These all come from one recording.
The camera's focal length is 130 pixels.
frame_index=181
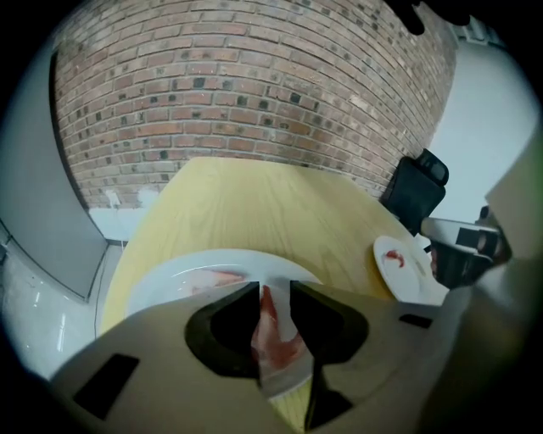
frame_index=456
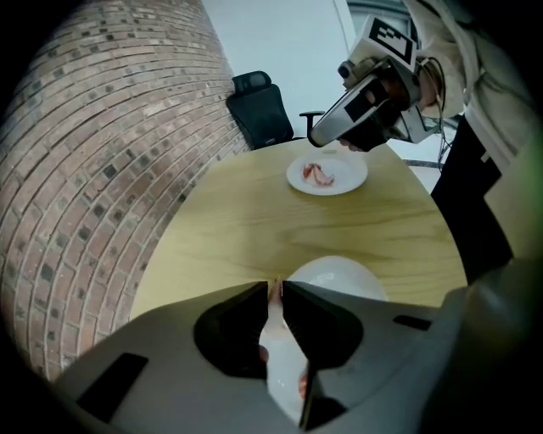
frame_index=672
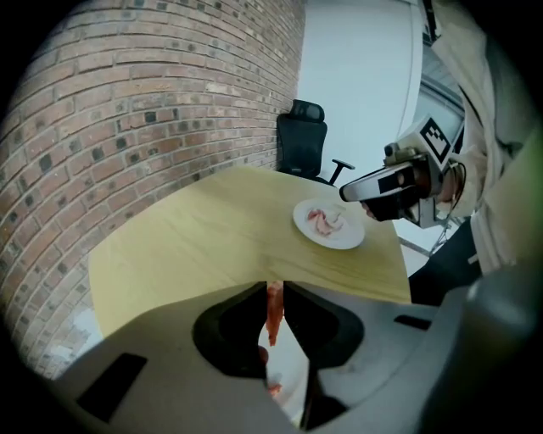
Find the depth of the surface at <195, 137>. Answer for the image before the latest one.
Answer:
57.5 centimetres
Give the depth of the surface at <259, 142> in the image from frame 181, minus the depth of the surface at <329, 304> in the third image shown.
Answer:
45.9 centimetres
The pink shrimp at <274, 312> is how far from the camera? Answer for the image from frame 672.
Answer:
10.1 centimetres
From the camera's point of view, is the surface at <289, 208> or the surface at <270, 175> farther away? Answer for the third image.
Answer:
the surface at <270, 175>
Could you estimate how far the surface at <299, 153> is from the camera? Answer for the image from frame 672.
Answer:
108.9 centimetres
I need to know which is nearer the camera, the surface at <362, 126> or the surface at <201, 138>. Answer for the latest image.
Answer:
the surface at <201, 138>
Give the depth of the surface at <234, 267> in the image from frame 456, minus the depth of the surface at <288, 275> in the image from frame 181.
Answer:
6.0 centimetres
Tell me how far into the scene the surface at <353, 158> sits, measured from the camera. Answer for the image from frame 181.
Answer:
65.3 centimetres
